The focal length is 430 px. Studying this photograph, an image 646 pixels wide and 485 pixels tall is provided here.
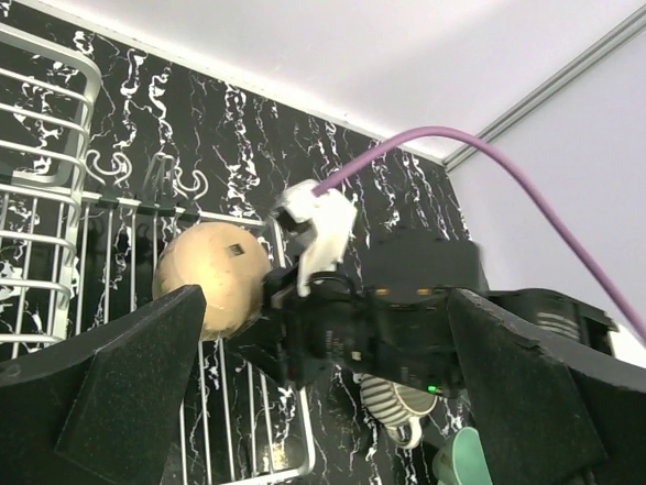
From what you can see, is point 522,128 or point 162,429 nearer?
point 162,429

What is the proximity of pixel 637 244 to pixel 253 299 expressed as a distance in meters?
0.765

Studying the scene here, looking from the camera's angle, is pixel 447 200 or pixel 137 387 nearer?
pixel 137 387

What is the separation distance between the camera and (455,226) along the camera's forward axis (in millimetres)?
997

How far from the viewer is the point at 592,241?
83.9 cm

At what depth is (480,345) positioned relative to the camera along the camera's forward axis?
0.399 feet

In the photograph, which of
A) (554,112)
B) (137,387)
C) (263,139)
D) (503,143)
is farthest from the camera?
(503,143)

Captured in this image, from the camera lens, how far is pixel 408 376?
0.284 metres

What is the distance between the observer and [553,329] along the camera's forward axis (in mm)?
260

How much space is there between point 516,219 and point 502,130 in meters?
0.227

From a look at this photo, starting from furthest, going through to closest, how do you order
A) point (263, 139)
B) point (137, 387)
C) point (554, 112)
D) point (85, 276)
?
1. point (554, 112)
2. point (263, 139)
3. point (85, 276)
4. point (137, 387)

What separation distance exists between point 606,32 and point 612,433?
1060 mm

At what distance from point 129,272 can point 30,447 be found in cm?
47.7

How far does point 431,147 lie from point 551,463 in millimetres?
1070

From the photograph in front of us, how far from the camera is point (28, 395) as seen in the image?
0.064 meters

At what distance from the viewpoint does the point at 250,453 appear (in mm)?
486

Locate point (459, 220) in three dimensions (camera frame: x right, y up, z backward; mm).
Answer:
(329, 53, -1026)

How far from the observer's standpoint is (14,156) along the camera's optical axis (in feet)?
1.613

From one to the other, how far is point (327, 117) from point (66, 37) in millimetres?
471

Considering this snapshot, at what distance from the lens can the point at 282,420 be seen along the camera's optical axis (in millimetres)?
528

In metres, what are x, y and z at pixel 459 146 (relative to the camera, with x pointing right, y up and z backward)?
(0.357, 0.250, -1.113)

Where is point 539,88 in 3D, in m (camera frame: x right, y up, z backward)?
(0.492, 0.350, -0.958)

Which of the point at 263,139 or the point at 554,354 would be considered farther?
the point at 263,139
